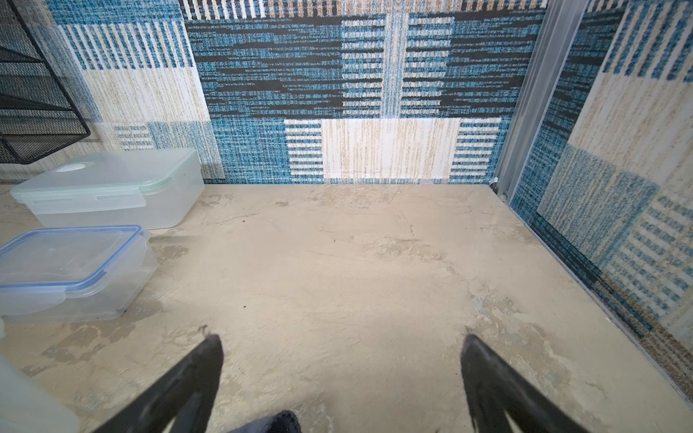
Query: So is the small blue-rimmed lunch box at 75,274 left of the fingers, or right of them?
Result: Left, no doubt.
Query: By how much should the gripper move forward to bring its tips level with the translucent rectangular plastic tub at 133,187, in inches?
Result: The translucent rectangular plastic tub at 133,187: 9.4in.
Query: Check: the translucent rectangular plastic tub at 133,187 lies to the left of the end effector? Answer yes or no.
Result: yes
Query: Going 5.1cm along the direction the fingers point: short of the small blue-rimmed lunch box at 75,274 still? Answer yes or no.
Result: yes
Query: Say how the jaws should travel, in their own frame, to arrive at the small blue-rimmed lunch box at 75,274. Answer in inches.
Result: The TCP reaches the small blue-rimmed lunch box at 75,274 after a tool-frame translation of 9.5in left, 2.2in down and 4.3in forward.
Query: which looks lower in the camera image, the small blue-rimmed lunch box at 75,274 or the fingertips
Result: In the camera image, the fingertips appear lower than the small blue-rimmed lunch box at 75,274.
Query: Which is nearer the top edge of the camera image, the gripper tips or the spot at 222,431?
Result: The gripper tips are closer to the top edge than the spot at 222,431.
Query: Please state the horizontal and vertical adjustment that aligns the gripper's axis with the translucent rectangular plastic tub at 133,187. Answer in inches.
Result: It's 11.0in left and 1.0in down in the gripper's frame.
